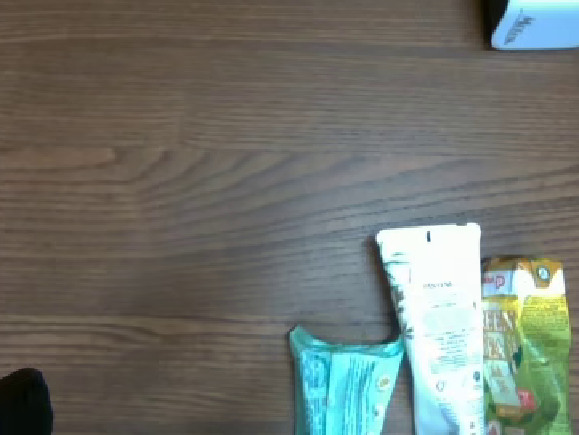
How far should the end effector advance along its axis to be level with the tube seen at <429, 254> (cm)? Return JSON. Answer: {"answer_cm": 23.8}
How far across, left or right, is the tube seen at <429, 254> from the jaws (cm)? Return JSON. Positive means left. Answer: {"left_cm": -7.8}
